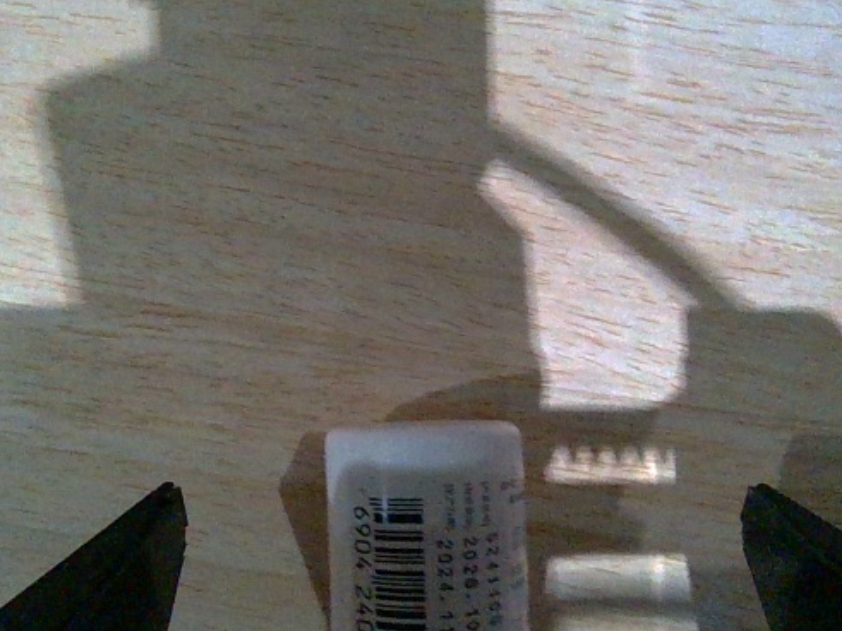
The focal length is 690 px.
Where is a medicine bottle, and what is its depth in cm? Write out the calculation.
Position in the image: (424, 582)
Endpoints: (330, 595), (528, 589)
Size in pixels = √((528 - 330)² + (595 - 589)²) = 198 px
Actual size ≈ 2.8 cm
Depth = focal length · actual size / size in pixels = 690 · 2.8 / 198 = 9.8 cm
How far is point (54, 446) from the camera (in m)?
0.122
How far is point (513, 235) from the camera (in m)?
0.123
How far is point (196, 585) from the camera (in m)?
0.119
